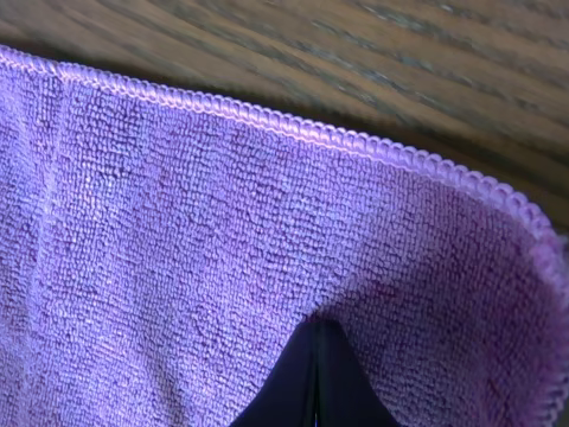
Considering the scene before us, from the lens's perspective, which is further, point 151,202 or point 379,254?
point 151,202

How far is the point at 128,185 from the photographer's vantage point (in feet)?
0.362

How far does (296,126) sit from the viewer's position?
0.302ft

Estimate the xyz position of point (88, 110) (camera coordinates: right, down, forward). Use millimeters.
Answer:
(-55, -29, 113)

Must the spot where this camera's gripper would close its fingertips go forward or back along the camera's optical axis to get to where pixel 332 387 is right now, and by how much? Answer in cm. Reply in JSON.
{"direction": "back", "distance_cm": 3.2}

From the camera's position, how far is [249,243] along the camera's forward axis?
0.326ft

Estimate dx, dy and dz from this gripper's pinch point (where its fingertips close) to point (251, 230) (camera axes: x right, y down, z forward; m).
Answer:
(-0.016, -0.030, 0.004)

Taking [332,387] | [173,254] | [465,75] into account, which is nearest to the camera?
[332,387]

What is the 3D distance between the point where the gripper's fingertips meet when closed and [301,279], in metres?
0.019

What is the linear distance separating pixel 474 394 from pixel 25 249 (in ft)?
0.429

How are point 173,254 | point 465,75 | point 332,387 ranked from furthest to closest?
1. point 173,254
2. point 465,75
3. point 332,387

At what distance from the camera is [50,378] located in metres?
0.125

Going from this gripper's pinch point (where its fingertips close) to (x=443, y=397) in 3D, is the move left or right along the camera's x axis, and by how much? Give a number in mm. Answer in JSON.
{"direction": "right", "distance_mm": 29}

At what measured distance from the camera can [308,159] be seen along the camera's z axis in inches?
3.64

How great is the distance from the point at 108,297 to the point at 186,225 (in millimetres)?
34

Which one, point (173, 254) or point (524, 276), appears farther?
point (173, 254)

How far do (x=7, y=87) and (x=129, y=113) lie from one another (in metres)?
0.044

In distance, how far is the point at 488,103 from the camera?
82 millimetres

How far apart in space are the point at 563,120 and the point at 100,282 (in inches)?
4.96

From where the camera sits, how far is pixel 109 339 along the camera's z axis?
116 mm

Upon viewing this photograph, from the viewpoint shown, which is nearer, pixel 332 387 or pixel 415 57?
pixel 332 387

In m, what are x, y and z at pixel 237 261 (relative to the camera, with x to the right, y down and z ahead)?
(-0.012, 0.012, 0.101)

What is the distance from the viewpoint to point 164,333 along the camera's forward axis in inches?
4.33

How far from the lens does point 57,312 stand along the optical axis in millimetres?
121

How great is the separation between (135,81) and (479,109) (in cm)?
8.9

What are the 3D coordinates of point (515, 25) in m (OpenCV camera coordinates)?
(0.050, -0.041, 0.079)

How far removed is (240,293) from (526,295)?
67 millimetres
